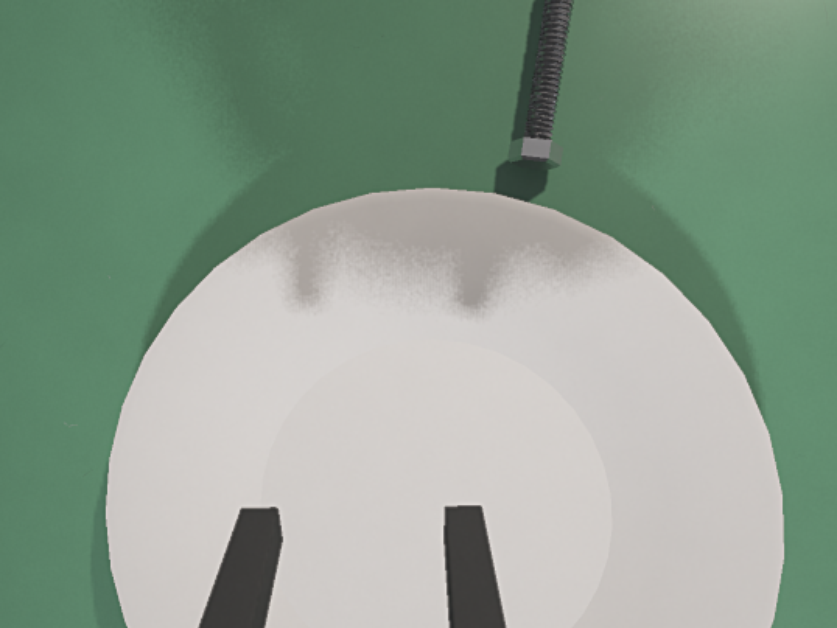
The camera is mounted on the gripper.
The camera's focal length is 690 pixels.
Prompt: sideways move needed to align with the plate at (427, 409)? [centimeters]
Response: right 1.5 cm

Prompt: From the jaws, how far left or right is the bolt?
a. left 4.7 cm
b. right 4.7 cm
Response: b. right 4.7 cm

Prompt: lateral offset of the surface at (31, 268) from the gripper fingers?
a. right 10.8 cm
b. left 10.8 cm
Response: b. left 10.8 cm

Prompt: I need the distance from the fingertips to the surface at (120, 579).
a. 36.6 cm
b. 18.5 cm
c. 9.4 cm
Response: c. 9.4 cm

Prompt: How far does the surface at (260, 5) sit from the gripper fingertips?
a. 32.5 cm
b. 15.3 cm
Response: b. 15.3 cm

